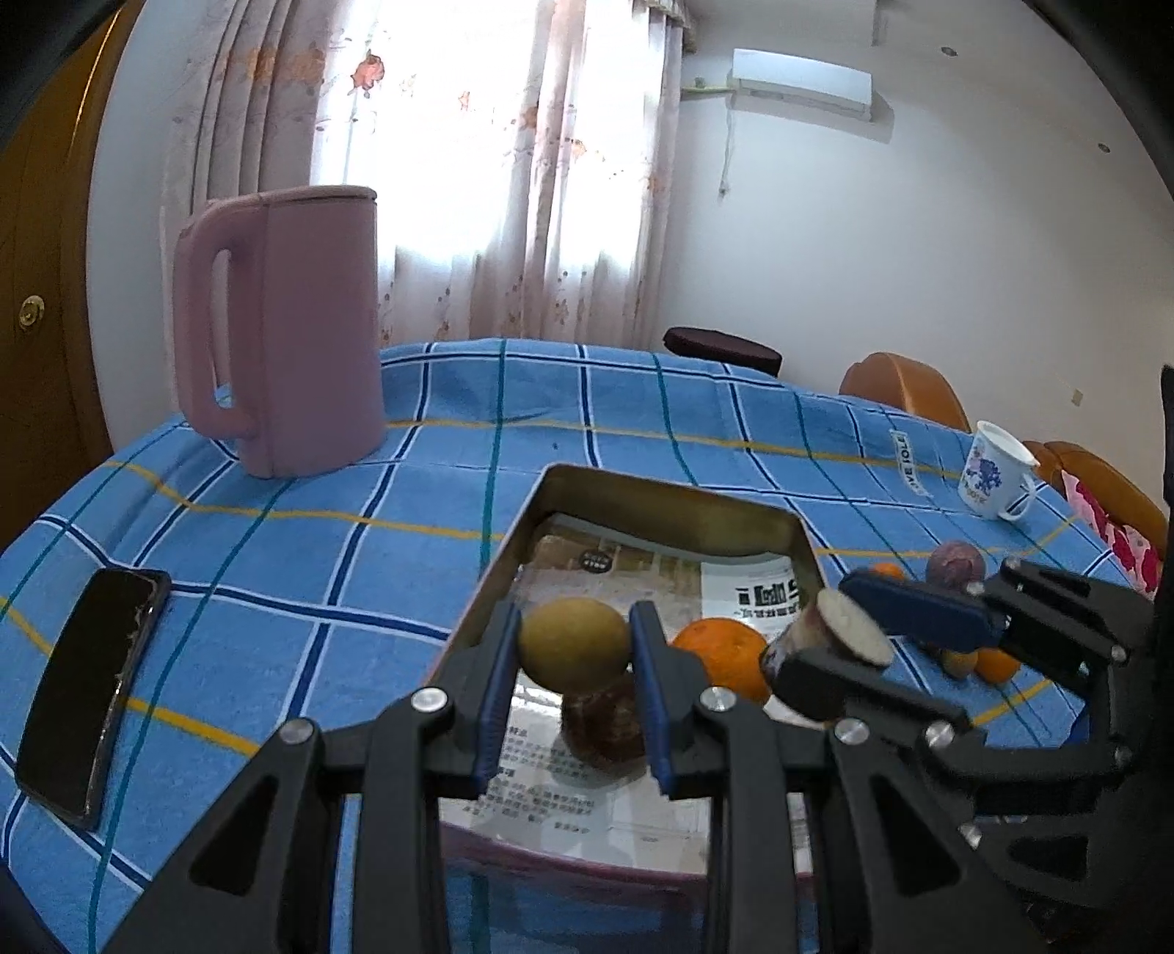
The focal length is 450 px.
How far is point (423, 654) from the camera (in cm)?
18.0
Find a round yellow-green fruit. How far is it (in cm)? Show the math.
Location: (572, 641)
Edge pixels: (574, 596), (574, 693)
Size in the image = 693 − 596 = 97 px
True size ≈ 2.4 cm
Distance = focal length × true size ÷ size in the image = 450 × 2.4 ÷ 97 = 11.1 cm
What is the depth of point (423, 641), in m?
0.19
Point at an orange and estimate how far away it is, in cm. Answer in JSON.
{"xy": [727, 647], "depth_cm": 15.7}
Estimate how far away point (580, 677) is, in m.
0.10
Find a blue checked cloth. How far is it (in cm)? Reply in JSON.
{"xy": [320, 594], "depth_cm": 19.5}
